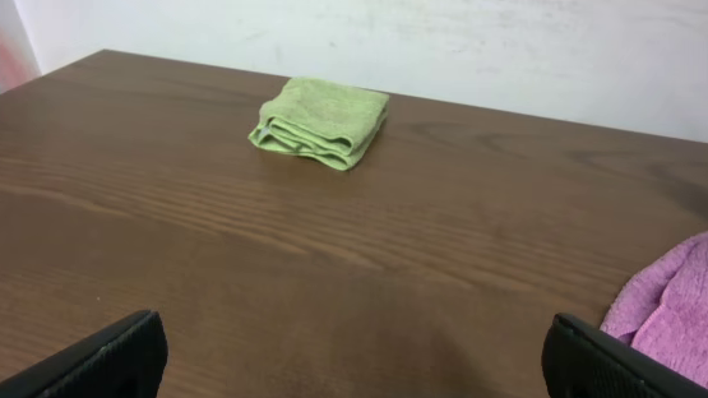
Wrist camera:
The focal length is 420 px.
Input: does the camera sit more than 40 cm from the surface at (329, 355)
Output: No.
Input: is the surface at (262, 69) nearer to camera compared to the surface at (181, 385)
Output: No.
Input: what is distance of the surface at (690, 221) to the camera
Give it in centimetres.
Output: 41.3 cm.
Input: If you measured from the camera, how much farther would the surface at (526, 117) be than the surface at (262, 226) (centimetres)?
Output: 21.8 cm.
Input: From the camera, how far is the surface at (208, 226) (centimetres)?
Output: 35.5 cm.
